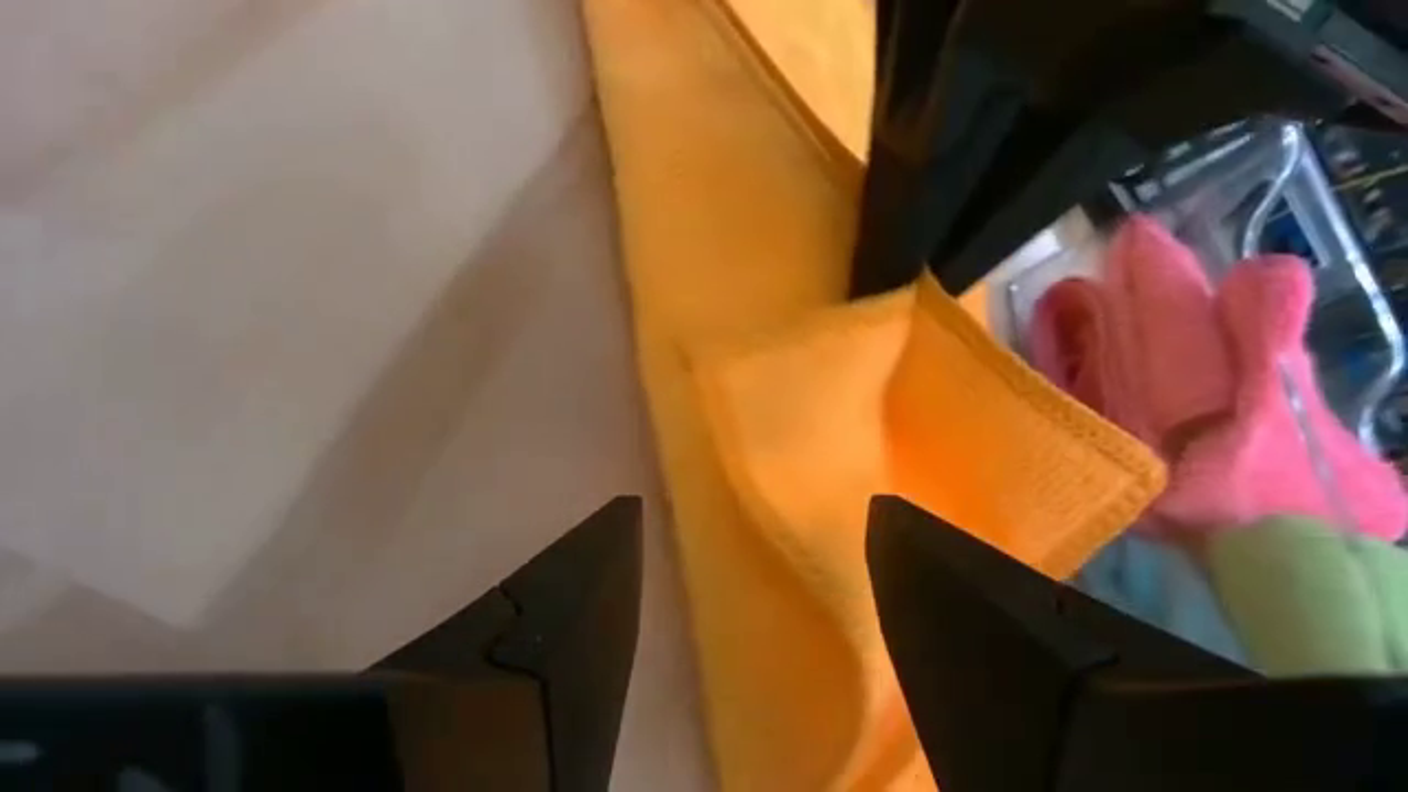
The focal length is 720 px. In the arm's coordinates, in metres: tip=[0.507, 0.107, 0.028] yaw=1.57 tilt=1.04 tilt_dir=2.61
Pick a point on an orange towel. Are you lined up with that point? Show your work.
Orange towel: at (828, 403)
Going straight down, the gripper lands at: (629, 565)
Gap right in the image ~ 0.022 m
Gap up in the image ~ 0.028 m
Image right, in the arm's axes = (cos(yaw), sin(yaw)) = (cos(1.57), sin(1.57)) = (0.001, 1.000)
Image up, in the arm's axes = (-sin(yaw), cos(yaw)) = (-1.000, 0.001)
Move = gap right * image right + gap up * image up = 0.022 * (0.001, 1.000) + 0.028 * (-1.000, 0.001) = (-0.028, 0.022) m
New position = tip + move = (0.507, 0.107) + (-0.028, 0.022) = (0.479, 0.129) m
Distance to move = sqrt((-0.028)**2 + 0.022**2) = 0.036 m
Lined up (within 0.02 m)? 0.036 >= 0.02, so no
